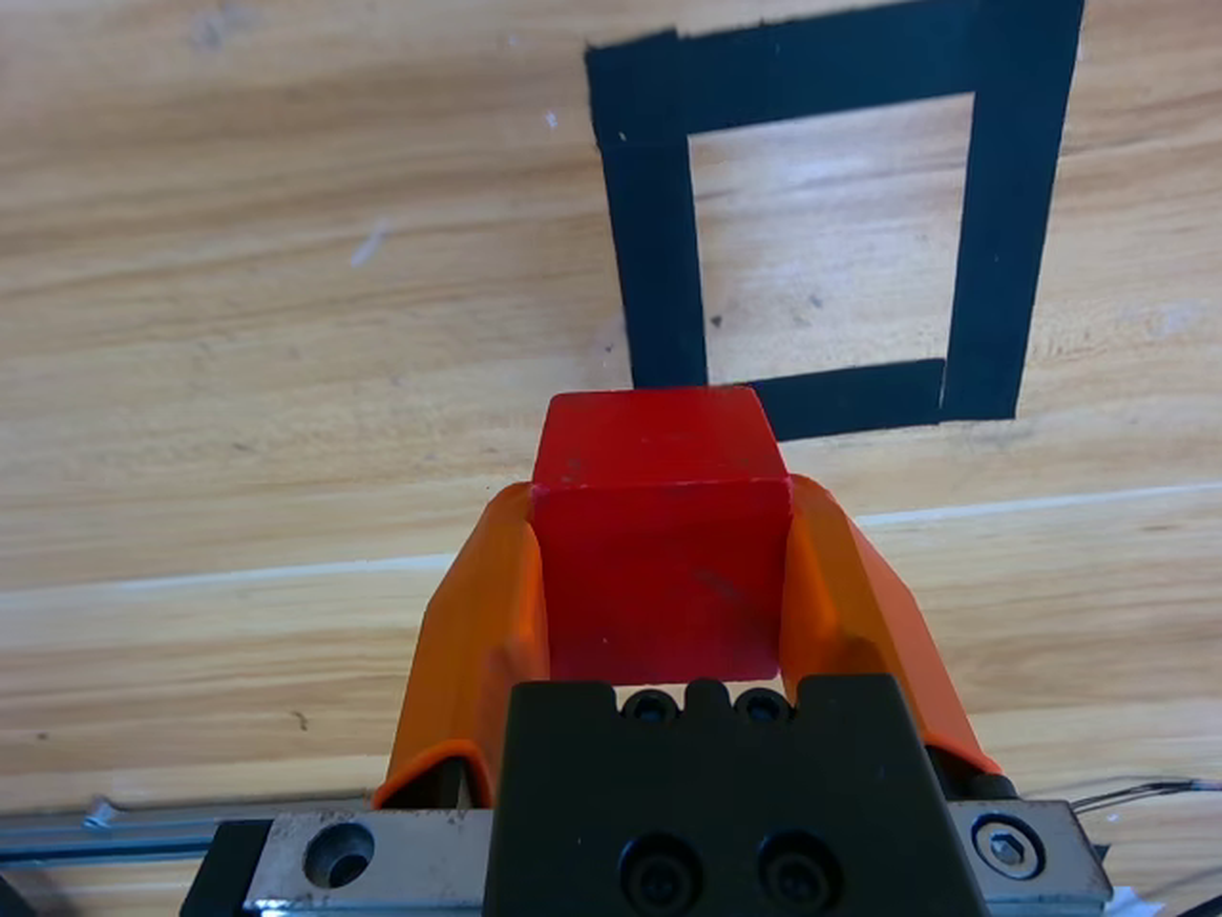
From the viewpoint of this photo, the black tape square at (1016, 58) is 0.157 metres away.
